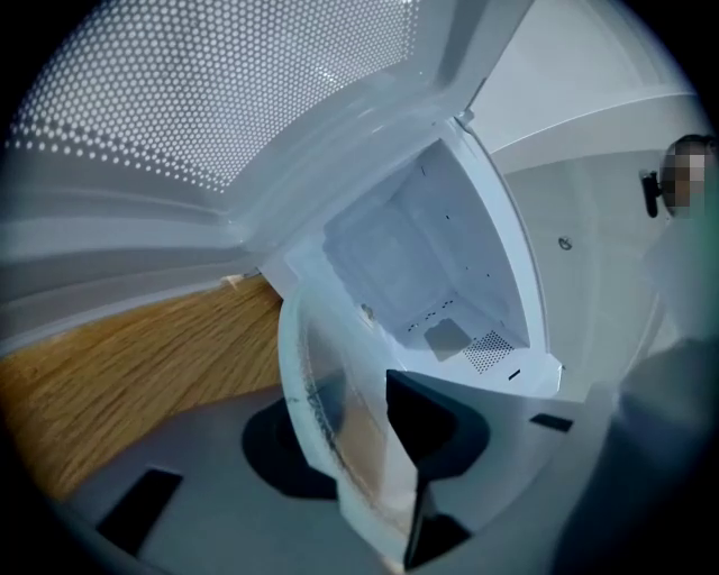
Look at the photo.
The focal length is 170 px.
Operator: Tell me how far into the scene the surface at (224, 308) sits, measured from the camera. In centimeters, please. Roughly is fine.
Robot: Maybe 11 cm.
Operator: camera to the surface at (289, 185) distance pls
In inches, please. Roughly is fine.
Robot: That's 3 in.
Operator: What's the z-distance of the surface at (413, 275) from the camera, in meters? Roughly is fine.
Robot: Approximately 0.39 m.
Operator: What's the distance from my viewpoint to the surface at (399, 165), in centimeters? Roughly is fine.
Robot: It's about 12 cm away.
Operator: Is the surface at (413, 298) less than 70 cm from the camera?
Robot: Yes.
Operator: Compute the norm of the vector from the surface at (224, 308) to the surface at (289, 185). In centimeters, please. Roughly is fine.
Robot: They're about 10 cm apart.
